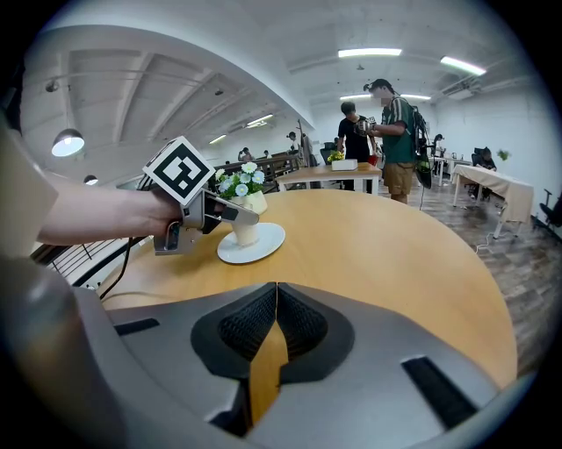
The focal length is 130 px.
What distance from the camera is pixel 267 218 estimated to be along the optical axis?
41.0 cm

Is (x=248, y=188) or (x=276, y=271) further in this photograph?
(x=248, y=188)

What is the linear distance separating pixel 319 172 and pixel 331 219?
1054 mm

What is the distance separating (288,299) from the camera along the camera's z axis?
0.282ft

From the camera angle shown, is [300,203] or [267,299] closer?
[267,299]

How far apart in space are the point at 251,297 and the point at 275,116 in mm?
6412

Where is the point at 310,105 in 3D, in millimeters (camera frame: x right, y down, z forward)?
(1263, -4648, 4263)

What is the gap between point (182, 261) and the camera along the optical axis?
268 millimetres

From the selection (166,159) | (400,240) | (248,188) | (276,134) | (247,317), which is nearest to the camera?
(247,317)

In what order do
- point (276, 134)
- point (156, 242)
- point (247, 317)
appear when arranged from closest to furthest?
1. point (247, 317)
2. point (156, 242)
3. point (276, 134)

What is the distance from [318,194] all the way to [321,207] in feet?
0.56

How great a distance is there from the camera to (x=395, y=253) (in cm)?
16.9

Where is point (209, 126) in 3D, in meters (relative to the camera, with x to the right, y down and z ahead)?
(-2.976, -4.052, 4.594)

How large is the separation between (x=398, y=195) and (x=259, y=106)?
17.483 feet

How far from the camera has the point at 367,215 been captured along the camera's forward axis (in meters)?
0.30

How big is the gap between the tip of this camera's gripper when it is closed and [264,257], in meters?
0.13

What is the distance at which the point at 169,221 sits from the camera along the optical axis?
6.58 inches

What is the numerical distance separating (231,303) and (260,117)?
6349 mm

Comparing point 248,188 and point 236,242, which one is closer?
point 236,242

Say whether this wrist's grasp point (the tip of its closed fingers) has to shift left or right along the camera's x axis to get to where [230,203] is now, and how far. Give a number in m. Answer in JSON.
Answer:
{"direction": "left", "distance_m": 0.074}

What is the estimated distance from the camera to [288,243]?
0.874 feet

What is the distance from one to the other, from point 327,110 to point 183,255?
21.605 feet

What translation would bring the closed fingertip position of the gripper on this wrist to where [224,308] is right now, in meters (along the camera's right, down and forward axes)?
(-0.023, -0.005, -0.044)

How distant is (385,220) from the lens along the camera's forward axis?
10.39 inches

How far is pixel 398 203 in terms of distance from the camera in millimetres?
324

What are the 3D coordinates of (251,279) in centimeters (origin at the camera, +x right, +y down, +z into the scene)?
(-4.2, 9.0, 19.3)

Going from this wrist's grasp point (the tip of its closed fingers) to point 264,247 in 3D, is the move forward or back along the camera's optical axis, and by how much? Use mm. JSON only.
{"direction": "forward", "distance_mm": 149}
